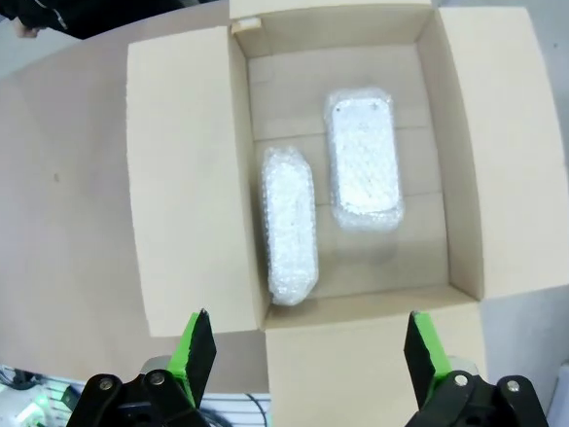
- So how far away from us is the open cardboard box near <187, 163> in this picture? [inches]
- Around 14.2 inches.
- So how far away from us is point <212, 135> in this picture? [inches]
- Around 14.3 inches.
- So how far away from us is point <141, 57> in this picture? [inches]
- Around 14.1 inches.
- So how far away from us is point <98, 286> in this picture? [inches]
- Around 19.6 inches.
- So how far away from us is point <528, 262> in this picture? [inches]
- Around 12.9 inches.
